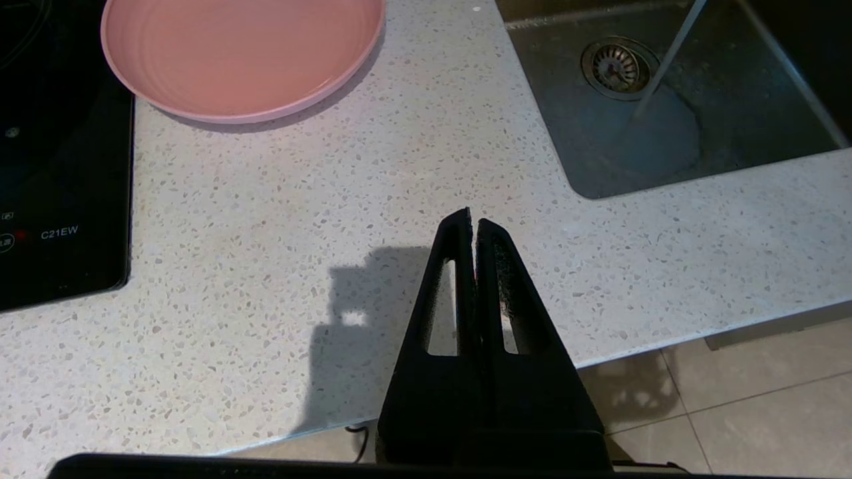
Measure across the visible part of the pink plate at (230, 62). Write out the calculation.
Physical size ≈ 17.9 cm
Endpoints: (107, 62), (363, 62)
Size in pixels = 363 - 107 = 256 px
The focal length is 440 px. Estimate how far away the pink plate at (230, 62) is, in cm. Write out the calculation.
Depth = focal length * physical size / size in pixels = 440 * 17.9 / 256 = 30.8 cm
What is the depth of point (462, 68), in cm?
34.5
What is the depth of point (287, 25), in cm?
35.3
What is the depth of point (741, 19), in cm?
64.8
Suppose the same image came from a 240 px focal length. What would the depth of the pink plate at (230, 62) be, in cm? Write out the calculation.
Depth = focal length * physical size / size in pixels = 240 * 17.9 / 256 = 16.8 cm
